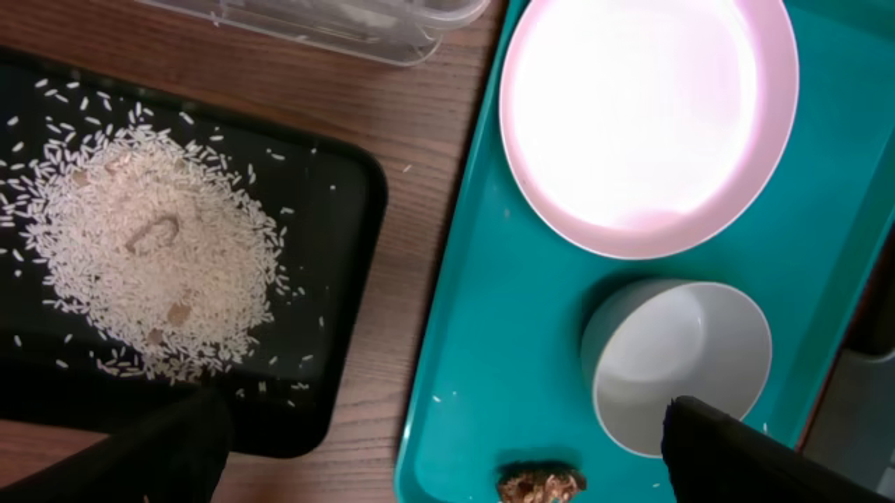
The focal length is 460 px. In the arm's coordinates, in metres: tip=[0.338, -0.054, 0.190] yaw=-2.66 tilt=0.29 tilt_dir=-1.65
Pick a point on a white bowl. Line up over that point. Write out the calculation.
White bowl: pixel (676, 343)
Spot straight below the gripper: (399, 240)
Error right in the picture ≈ 0.197 m
Error up in the picture ≈ -0.079 m
Picture right, in the arm's axes = (cos(yaw), sin(yaw)) = (cos(-2.66), sin(-2.66)) = (-0.886, -0.463)
Picture up, in the arm's axes = (-sin(yaw), cos(yaw)) = (0.463, -0.886)
Move = error right × picture right + error up × picture up = 0.197 × (-0.886, -0.463) + (-0.079) × (0.463, -0.886) = (-0.211, -0.021) m
Target = tip + move = (0.338, -0.054) + (-0.211, -0.021) = (0.127, -0.075) m
Distance to move = √((-0.211)² + (-0.021)²) = 0.212 m
Lined up before moving (within 0.02 m)? 0.212 ≥ 0.02, so no
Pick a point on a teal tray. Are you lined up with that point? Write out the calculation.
Teal tray: pixel (498, 411)
Spot straight below the gripper: (399, 240)
Error right in the picture ≈ 0.068 m
Error up in the picture ≈ -0.126 m
Picture right, in the arm's axes = (cos(yaw), sin(yaw)) = (cos(-2.66), sin(-2.66)) = (-0.886, -0.463)
Picture up, in the arm's axes = (-sin(yaw), cos(yaw)) = (0.463, -0.886)
Move = error right × picture right + error up × picture up = 0.068 × (-0.886, -0.463) + (-0.126) × (0.463, -0.886) = (-0.119, 0.080) m
Target = tip + move = (0.338, -0.054) + (-0.119, 0.080) = (0.219, 0.026) m
Distance to move = √((-0.119)² + 0.080²) = 0.143 m
Lined up (within 0.02 m)? 0.143 ≥ 0.02, so no
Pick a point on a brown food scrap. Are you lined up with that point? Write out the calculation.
Brown food scrap: pixel (536, 482)
Spot straight below the gripper: (399, 240)
Error right in the picture ≈ 0.093 m
Error up in the picture ≈ -0.175 m
Picture right, in the arm's axes = (cos(yaw), sin(yaw)) = (cos(-2.66), sin(-2.66)) = (-0.886, -0.463)
Picture up, in the arm's axes = (-sin(yaw), cos(yaw)) = (0.463, -0.886)
Move = error right × picture right + error up × picture up = 0.093 × (-0.886, -0.463) + (-0.175) × (0.463, -0.886) = (-0.163, 0.112) m
Target = tip + move = (0.338, -0.054) + (-0.163, 0.112) = (0.175, 0.058) m
Distance to move = √((-0.163)² + 0.112²) = 0.198 m
Lined up (within 0.02 m)? 0.198 ≥ 0.02, so no
